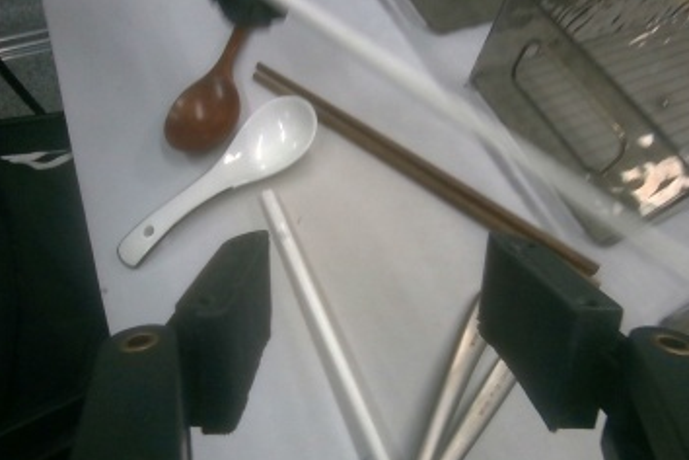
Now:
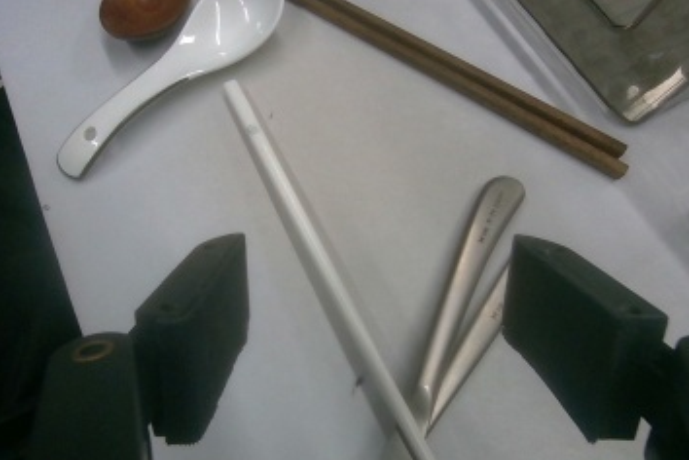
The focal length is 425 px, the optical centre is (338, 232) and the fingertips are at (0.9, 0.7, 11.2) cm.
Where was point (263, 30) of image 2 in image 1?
[298, 149]
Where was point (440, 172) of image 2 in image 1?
[440, 279]
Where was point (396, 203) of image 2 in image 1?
[401, 304]
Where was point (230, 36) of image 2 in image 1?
[270, 152]
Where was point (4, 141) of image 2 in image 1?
[63, 217]
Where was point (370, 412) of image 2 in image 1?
out of view
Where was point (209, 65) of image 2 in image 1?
[251, 176]
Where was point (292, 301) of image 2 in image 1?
[308, 386]
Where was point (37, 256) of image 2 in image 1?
[90, 321]
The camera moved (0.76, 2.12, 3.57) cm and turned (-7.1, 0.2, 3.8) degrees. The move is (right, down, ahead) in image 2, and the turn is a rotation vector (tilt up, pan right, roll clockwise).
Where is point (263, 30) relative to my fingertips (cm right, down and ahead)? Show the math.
Same point in image 1: (298, 149)
Lens distortion: small
Corrected for the turn = (298, 149) rotated by (7.1, -0.2, -3.8) degrees = (288, 96)
Shift in y = 96 - 30 = 66 px
Pixels from centre = 96 - 232 = -136 px
Depth = (focal length * move down - pixels from centre * move ahead) / shift = (425 * 2.12 - (-136) * 3.57) / 66 = (901 - (-485.52)) / 66 = 1386.52 / 66 = 21.0 cm
Right of the camera = (x - centre x) * depth / focal length = (263 - 338) * 21.0 / 425 = -3.7 cm
Down from the camera = (y - centre y) * depth / focal length = (30 - 232) * 21.0 / 425 = -10.0 cm
Offset = (right, down, depth) - fingertips = (-3.7, -10.0, 21.0) - (0.9, 0.7, 11.2) = (-4.6, -10.7, 9.8) cm
Would the fingertips close on that exact spot? no
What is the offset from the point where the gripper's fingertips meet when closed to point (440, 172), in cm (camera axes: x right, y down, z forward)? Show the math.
Same point in image 1: (440, 279)
Lens distortion: small
Corrected for the turn = (440, 279) rotated by (7.1, -0.2, -3.8) degrees = (439, 219)
Shift in y = 219 - 172 = 47 px
Pixels from centre = 219 - 232 = -13 px
Depth = (focal length * move down - pixels from centre * move ahead) / shift = (425 * 2.12 - (-13) * 3.57) / 47 = (901 - (-46.41)) / 47 = 947.41 / 47 = 20.2 cm
Right of the camera = (x - centre x) * depth / focal length = (440 - 338) * 20.2 / 425 = 4.8 cm
Down from the camera = (y - centre y) * depth / focal length = (172 - 232) * 20.2 / 425 = -2.9 cm
Offset = (right, down, depth) - fingertips = (4.8, -2.9, 20.2) - (0.9, 0.7, 11.2) = (3.9, -3.6, 9.0) cm
Would the fingertips close on that exact spot? no
